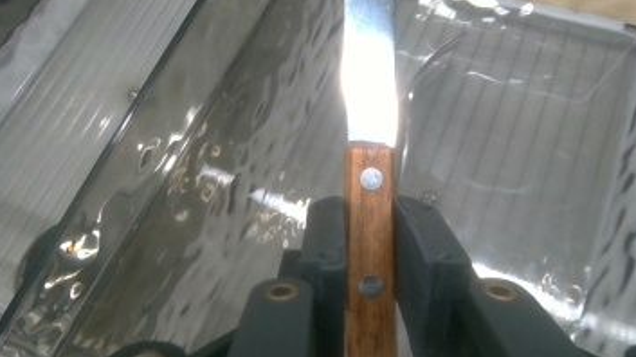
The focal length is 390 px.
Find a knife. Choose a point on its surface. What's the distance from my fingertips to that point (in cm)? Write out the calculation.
Where the fingertips would meet: pixel (365, 232), depth ≈ 11.2 cm
Knife: pixel (368, 80), depth ≈ 9.5 cm
Ahead = object depth − fingertip depth = 9.5 − 11.2 = -1.7 cm
Right of the fingertips ≈ -0.1 cm
Down from the fingertips ≈ -3.8 cm
Distance = √(ahead² + right² + down²) = √((-1.7)² + (-0.1)² + (-3.8)²) = 4.2 cm
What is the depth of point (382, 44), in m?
0.10
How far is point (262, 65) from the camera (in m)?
0.15
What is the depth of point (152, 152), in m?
0.14
